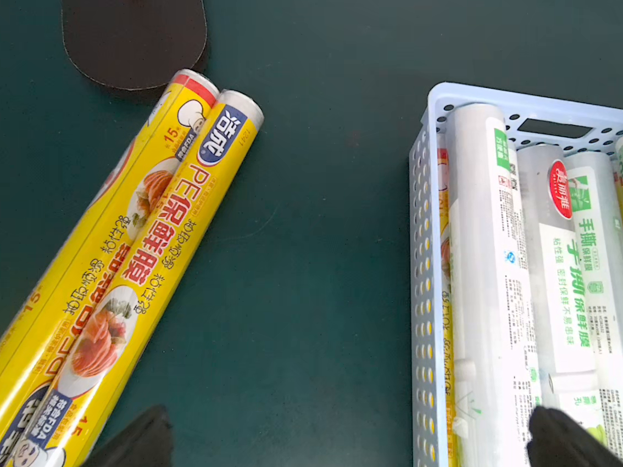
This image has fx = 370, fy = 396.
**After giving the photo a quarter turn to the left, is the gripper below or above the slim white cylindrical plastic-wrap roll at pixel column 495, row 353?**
below

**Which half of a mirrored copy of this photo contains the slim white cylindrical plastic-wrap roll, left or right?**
left

